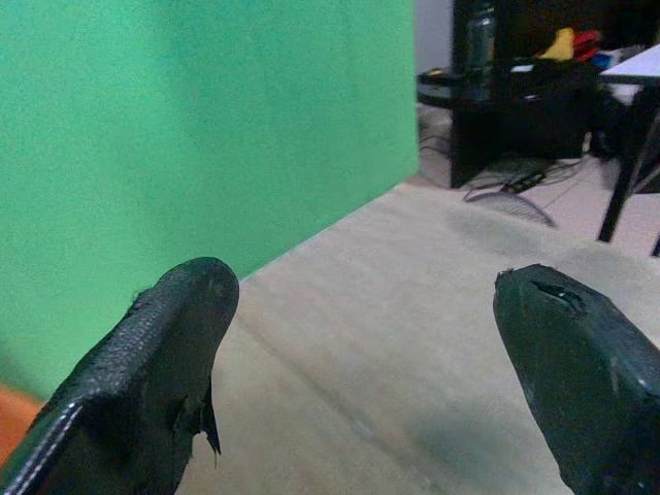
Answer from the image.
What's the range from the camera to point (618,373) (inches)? About 2.4 in.
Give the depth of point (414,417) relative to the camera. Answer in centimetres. About 20.9 cm.
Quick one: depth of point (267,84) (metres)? About 0.264 m.
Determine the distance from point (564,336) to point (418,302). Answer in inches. About 8.0 in.
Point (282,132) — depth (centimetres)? About 28.4 cm.
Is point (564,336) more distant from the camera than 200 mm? No.
